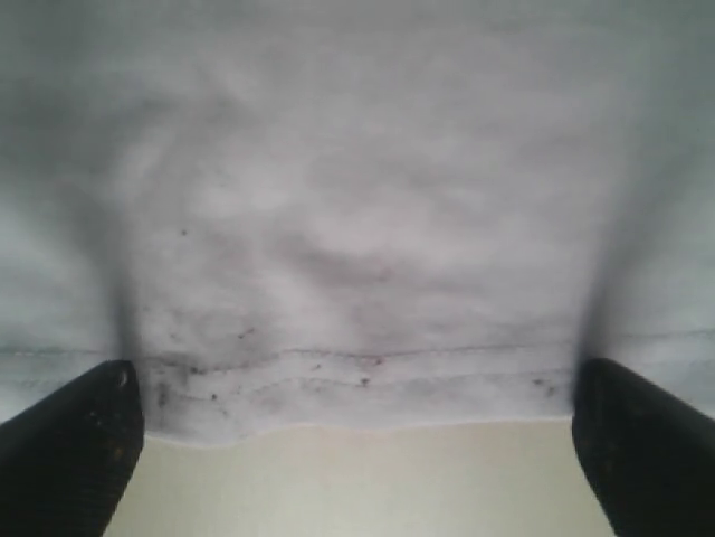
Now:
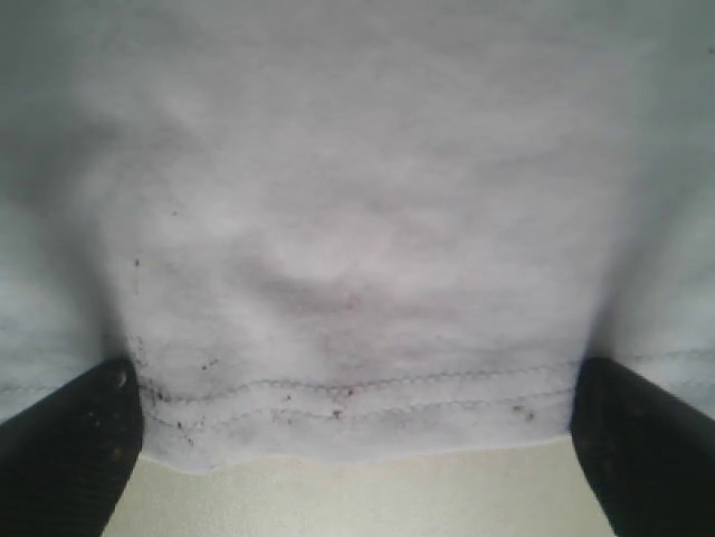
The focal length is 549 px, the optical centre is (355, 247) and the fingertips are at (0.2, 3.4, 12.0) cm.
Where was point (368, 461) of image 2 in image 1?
[392, 429]
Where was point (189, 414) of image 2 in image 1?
[225, 384]
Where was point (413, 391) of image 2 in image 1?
[440, 362]
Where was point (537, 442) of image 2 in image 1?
[556, 416]
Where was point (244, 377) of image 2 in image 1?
[277, 346]
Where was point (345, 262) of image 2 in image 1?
[376, 238]
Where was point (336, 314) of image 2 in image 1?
[369, 287]
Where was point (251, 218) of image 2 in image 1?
[293, 193]
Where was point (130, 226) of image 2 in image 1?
[179, 197]
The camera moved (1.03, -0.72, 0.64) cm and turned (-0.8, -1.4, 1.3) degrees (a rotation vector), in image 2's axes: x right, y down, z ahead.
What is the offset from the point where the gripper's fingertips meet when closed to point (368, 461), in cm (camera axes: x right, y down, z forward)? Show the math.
Match in image 1: (392, 429)
Lens distortion: small
Without the rotation = (392, 429) rotated by (0.8, 1.4, -1.3) degrees = (409, 420)
Disparity in x = 409 - 368 = 41 px
Pixels from centre = 409 - 355 = 54 px
Depth = (focal length * move right - pixels from centre * move ahead) / disparity = (549 * 1.03 - 54 * 0.64) / 41 = (565.47 - 34.56) / 41 = 530.91 / 41 = 12.9 cm
Right of the camera = (x - centre x) * depth / focal length = (368 - 355) * 12.9 / 549 = 0.3 cm
Down from the camera = (y - centre y) * depth / focal length = (461 - 247) * 12.9 / 549 = 5.0 cm
Offset = (right, down, depth) - fingertips = (0.3, 5.0, 12.9) - (0.2, 3.4, 12.0) = (0.1, 1.6, 0.9) cm
Is that point where the fingertips would close? no
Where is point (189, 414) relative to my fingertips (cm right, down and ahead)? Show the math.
Match in image 1: (225, 384)
Lens distortion: small
Without the rotation = (225, 384) rotated by (0.8, 1.4, -1.3) degrees = (243, 378)
Disparity in x = 243 - 189 = 54 px
Pixels from centre = 243 - 355 = -112 px
Depth = (focal length * move right - pixels from centre * move ahead) / disparity = (549 * 1.03 - (-112) * 0.64) / 54 = (565.47 - (-71.68)) / 54 = 637.15 / 54 = 11.8 cm
Right of the camera = (x - centre x) * depth / focal length = (189 - 355) * 11.8 / 549 = -3.6 cm
Down from the camera = (y - centre y) * depth / focal length = (414 - 247) * 11.8 / 549 = 3.6 cm
Offset = (right, down, depth) - fingertips = (-3.6, 3.6, 11.8) - (0.2, 3.4, 12.0) = (-3.8, 0.2, -0.2) cm
Is that point where the fingertips would close? maybe
